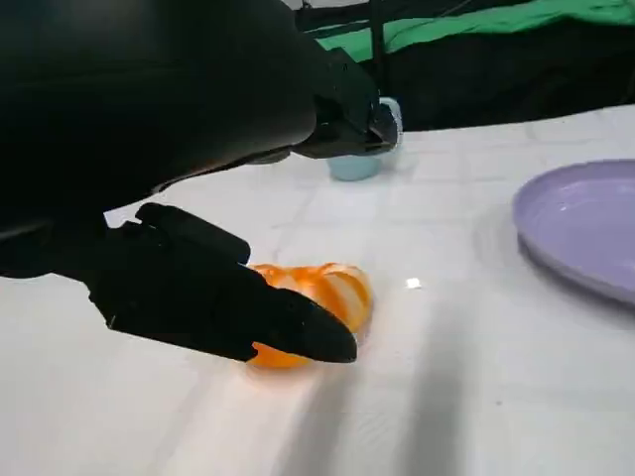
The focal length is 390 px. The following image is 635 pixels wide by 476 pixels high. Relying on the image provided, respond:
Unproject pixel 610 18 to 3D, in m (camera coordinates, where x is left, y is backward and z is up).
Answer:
(-0.468, -0.629, 0.362)

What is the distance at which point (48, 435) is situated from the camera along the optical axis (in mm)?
253

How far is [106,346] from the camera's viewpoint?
316 mm

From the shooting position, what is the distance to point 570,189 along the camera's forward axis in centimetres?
34.7

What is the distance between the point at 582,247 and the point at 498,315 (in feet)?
0.33

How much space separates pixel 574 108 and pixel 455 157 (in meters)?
0.35

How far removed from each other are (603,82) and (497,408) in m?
0.70

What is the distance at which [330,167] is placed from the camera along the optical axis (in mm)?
508

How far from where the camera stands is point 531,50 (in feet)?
2.19

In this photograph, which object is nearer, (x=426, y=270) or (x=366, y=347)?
(x=366, y=347)

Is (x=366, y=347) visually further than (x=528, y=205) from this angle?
No

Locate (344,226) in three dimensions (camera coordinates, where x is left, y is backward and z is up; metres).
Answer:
(-0.023, -0.408, 0.014)

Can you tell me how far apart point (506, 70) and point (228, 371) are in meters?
0.69

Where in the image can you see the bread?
[313, 297]

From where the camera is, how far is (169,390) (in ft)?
0.88

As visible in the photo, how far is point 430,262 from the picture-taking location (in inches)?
13.05

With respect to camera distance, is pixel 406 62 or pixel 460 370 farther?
pixel 406 62

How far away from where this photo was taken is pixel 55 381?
0.966 ft
